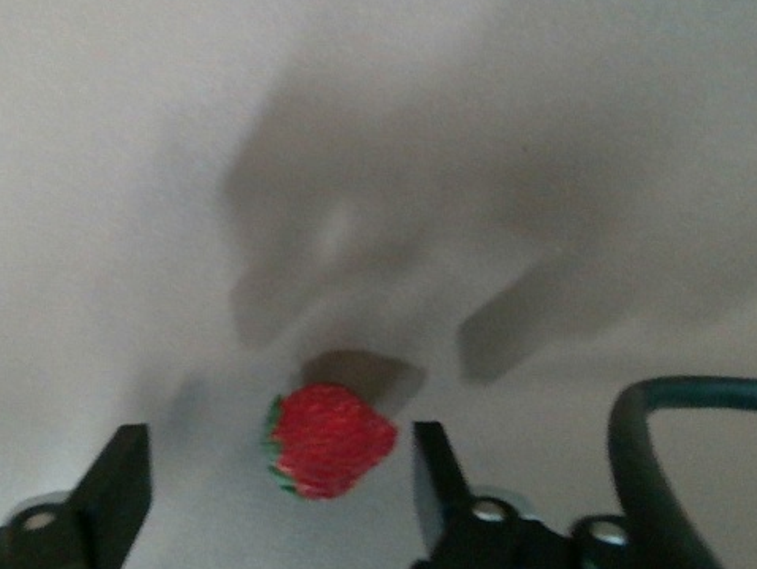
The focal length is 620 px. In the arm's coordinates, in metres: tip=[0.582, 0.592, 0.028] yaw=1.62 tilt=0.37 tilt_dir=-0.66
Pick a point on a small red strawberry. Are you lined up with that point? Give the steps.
Small red strawberry: pixel (325, 438)
Where the gripper would land: (290, 417)
Error right in the image: about 0.011 m
Error up in the image: about -0.003 m
Image right, in the arm's axes = (cos(yaw), sin(yaw)) = (cos(1.62), sin(1.62)) = (-0.049, 0.999)
Image up, in the arm's axes = (-sin(yaw), cos(yaw)) = (-0.999, -0.049)
Move = error right * image right + error up * image up = 0.011 * (-0.049, 0.999) + (-0.003) * (-0.999, -0.049) = (0.002, 0.011) m
Target = tip + move = (0.582, 0.592) + (0.002, 0.011) = (0.584, 0.603) m
Distance to move = sqrt(0.002^2 + 0.011^2) = 0.011 m
Lined up (within 0.02 m)? 0.011 < 0.02, so yes
